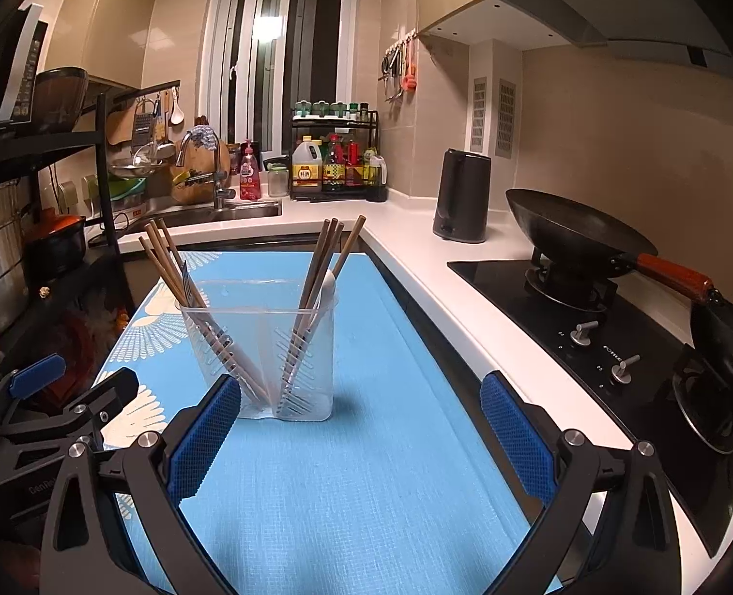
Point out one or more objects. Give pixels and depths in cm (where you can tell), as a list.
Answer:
- black hob [617, 336]
- spice rack [333, 157]: 118.5 cm

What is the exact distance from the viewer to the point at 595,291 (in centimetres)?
49.5

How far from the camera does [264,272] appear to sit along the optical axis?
2.053 feet

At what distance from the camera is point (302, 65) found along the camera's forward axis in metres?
1.132

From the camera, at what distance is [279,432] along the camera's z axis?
0.975ft

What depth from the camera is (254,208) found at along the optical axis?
1146 mm

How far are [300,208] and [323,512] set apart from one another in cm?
102.1

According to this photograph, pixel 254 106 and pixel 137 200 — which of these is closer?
pixel 137 200

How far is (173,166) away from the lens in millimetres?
1071

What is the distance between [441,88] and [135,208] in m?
1.363

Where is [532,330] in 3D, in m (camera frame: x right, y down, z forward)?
(0.250, 0.050, 0.398)

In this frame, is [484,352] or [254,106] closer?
[484,352]

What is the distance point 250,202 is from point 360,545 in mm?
1297

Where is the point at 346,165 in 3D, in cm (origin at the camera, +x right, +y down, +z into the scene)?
(-8.4, -58.2, 122.2)

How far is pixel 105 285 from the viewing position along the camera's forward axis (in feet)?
2.350

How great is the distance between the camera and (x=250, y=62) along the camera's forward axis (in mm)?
1061

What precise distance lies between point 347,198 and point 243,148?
0.553 m

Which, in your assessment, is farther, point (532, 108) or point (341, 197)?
point (341, 197)
